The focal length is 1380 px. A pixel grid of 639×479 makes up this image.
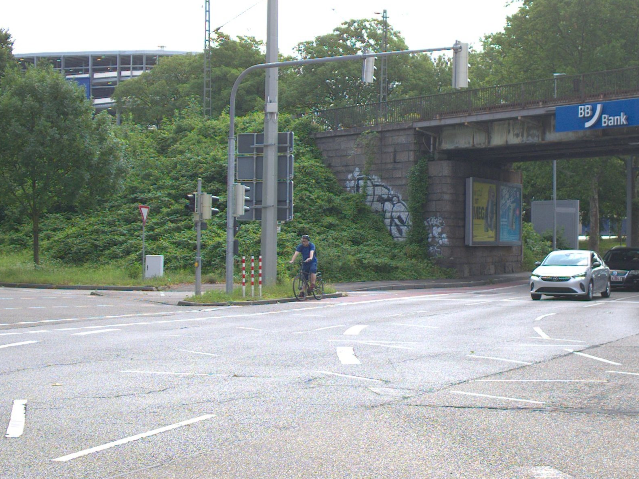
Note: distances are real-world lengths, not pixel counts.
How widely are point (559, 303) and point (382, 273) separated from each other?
595 inches

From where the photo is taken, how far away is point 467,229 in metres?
57.2

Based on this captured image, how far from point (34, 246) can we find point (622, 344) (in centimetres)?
4922

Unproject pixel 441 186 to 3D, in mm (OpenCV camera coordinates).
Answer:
(5059, -2173, 57139)

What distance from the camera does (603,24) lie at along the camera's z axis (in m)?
79.8

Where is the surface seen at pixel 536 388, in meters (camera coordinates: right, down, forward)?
(2.73, 1.87, 17.41)

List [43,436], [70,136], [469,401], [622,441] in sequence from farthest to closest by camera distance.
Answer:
[70,136]
[469,401]
[43,436]
[622,441]

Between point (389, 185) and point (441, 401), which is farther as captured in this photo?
point (389, 185)

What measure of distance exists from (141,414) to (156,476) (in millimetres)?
4781

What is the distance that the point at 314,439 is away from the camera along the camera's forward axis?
12.4 metres

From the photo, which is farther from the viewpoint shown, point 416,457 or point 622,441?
point 622,441

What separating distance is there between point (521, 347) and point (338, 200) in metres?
35.4

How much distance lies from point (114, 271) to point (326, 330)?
27184 mm

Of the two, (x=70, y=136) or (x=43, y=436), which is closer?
(x=43, y=436)

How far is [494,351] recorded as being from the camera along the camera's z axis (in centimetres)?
2508

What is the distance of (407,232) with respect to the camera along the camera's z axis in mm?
58734

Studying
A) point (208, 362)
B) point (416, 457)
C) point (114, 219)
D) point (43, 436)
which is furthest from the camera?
point (114, 219)

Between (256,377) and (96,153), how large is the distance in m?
37.8

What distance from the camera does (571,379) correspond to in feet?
62.0

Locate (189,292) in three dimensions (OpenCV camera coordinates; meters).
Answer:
(-4.93, 2.00, 52.42)

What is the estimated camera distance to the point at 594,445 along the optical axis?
38.3 feet

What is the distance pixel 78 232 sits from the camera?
70.3 m

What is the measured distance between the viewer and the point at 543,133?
2050 inches
